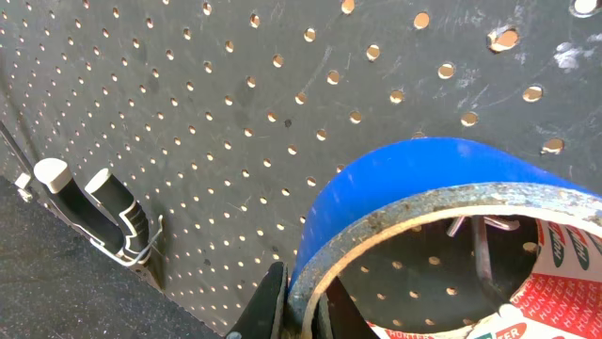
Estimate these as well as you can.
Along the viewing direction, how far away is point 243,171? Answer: 18cm.
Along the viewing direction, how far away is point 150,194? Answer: 24cm.
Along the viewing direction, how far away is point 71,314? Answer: 29cm.
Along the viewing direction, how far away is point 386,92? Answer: 12cm.
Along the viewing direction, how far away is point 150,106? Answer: 19cm.
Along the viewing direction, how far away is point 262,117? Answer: 15cm.
